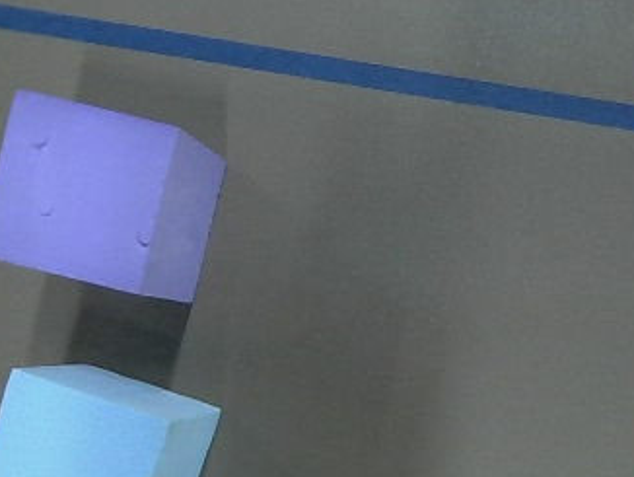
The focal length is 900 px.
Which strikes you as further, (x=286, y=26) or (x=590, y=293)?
(x=286, y=26)

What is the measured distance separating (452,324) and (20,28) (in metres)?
0.22

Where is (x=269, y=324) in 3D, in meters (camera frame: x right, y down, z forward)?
(-0.019, 0.035, 0.373)

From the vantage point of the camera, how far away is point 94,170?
1.076ft

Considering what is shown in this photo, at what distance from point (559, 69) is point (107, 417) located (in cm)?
22.0

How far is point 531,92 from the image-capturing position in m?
0.36

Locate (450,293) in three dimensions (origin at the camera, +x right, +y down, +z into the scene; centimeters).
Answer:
(5.4, 2.2, 36.1)

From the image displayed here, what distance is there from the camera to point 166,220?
0.33 meters

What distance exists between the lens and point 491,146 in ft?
1.20

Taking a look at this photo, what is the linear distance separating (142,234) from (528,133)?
157 mm

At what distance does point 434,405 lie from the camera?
357 mm

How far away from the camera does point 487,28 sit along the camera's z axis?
37.1 cm

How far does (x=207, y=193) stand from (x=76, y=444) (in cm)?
11.1

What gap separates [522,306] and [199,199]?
5.31 inches

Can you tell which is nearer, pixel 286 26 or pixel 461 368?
pixel 461 368

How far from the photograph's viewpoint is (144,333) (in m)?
0.38

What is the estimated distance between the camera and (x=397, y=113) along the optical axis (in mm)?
374

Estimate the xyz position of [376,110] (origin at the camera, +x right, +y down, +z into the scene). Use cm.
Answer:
(2.5, -5.3, 37.5)

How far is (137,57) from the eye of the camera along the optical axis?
0.40 metres

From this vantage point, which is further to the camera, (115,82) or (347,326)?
(115,82)

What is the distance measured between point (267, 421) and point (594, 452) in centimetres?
13.3
